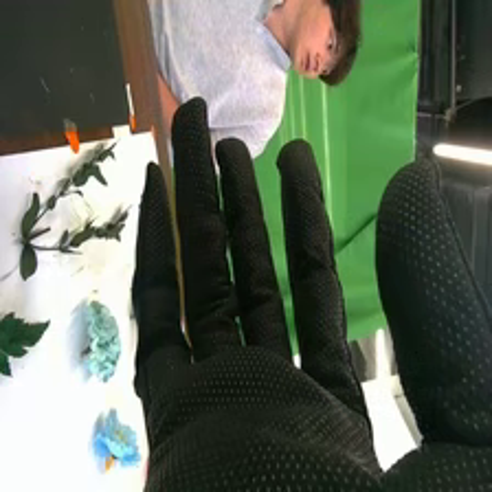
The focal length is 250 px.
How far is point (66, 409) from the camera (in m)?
0.211
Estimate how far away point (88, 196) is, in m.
0.260
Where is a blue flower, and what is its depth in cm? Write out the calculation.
Position in the image: (104, 352)
Endpoints: (91, 341), (120, 342)
Size in pixels = √((120 − 91)² + (342 − 341)²) = 29 px
Actual size ≈ 2.7 cm
Distance from the camera = focal length × actual size ÷ size in pixels = 250 × 2.7 ÷ 29 = 23.3 cm
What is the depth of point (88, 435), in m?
0.232
